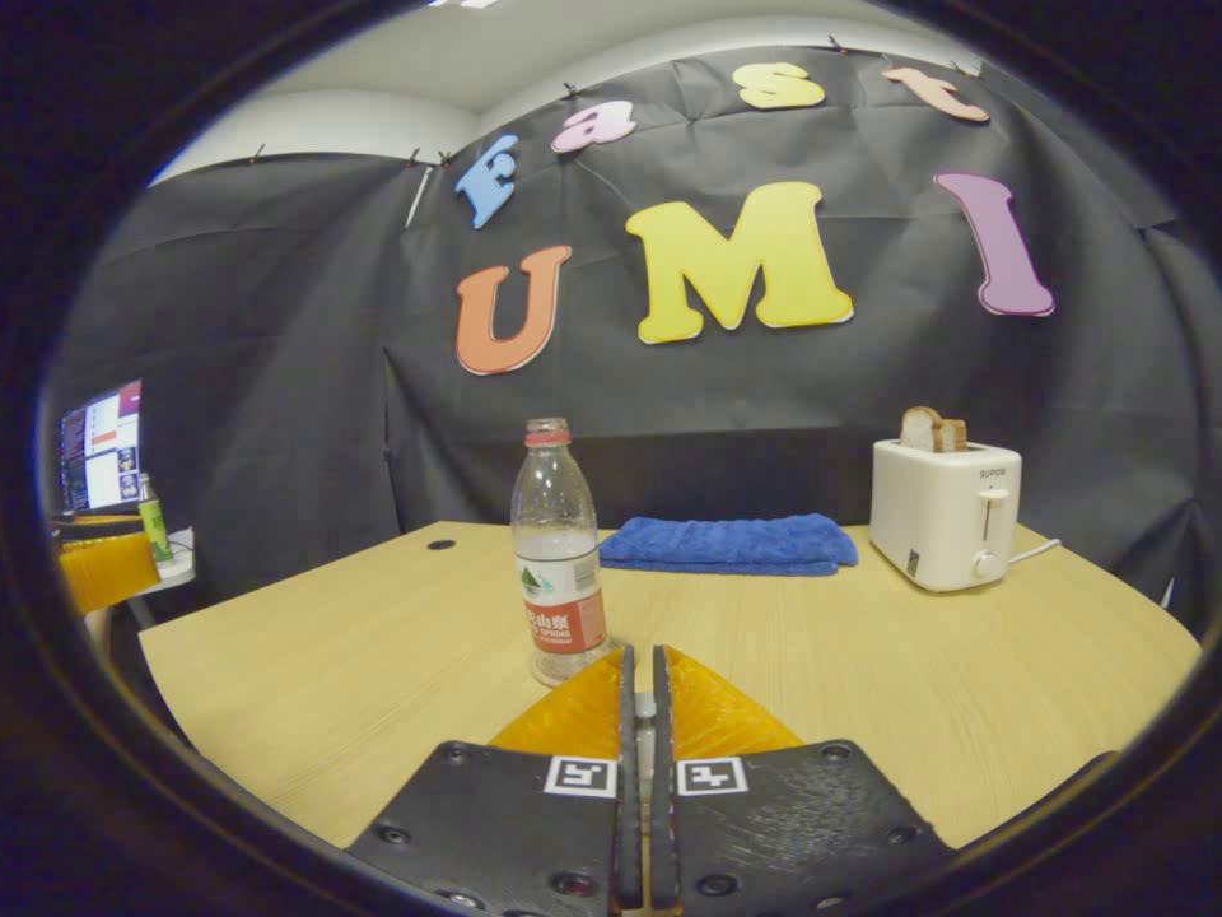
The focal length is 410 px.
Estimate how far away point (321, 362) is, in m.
0.844
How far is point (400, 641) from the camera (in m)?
0.359
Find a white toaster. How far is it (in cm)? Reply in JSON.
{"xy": [941, 492], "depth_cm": 33.9}
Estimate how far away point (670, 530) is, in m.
0.671
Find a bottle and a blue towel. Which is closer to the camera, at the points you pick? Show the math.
Bottle: pixel (550, 511), depth ≈ 27.1 cm
Blue towel: pixel (793, 545), depth ≈ 54.7 cm
Comparison: 27.1 < 54.7
Closer to the camera: bottle
